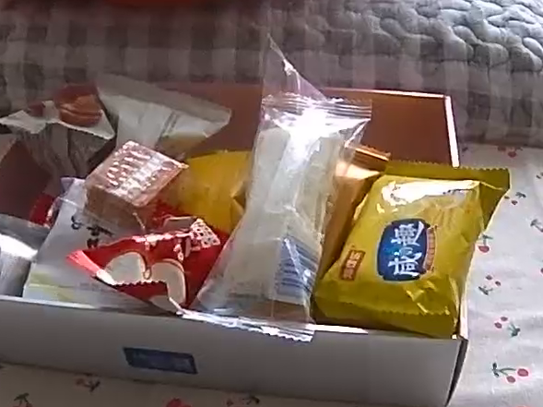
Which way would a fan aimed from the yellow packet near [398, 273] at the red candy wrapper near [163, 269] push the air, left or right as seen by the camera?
Left.
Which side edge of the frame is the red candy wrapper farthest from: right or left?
Right.
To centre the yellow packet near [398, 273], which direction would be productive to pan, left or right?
Right.
